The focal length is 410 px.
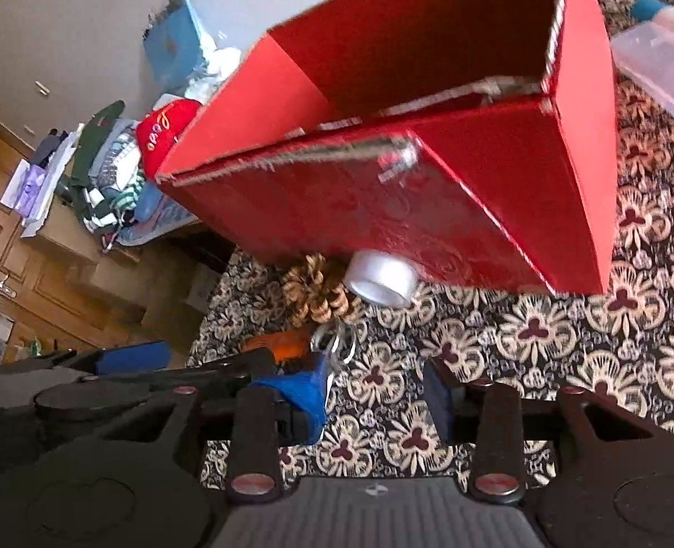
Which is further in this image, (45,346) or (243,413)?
(45,346)

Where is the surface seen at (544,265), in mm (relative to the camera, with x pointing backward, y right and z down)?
(-174, 95, -4)

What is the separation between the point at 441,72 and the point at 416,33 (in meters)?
0.043

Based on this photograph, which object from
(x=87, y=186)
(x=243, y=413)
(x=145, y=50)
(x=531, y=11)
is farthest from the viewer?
(x=145, y=50)

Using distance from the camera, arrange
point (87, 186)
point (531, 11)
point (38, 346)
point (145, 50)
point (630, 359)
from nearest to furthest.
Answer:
point (630, 359), point (531, 11), point (87, 186), point (145, 50), point (38, 346)

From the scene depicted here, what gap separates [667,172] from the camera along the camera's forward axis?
17.5cm

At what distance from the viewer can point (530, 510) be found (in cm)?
4.9

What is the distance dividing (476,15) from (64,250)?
1.189 metres

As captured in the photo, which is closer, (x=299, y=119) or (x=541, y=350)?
(x=541, y=350)

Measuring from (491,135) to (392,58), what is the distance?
255mm

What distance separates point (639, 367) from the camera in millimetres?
151

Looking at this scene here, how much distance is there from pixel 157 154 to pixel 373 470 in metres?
0.685

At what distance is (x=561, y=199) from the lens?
5.10 inches

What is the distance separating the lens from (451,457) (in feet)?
0.628

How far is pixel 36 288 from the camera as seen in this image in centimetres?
193.2

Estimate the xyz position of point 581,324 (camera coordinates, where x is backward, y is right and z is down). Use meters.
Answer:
(-0.180, 0.121, 0.026)

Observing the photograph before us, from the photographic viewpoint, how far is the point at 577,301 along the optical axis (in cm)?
18.6

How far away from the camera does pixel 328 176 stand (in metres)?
0.177

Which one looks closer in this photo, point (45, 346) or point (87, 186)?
point (87, 186)

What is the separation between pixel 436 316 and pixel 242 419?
18.0 centimetres

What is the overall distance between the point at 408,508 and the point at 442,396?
4.7 cm

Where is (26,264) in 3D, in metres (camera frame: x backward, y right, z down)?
(-1.890, -1.795, -0.034)

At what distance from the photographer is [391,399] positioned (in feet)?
0.757
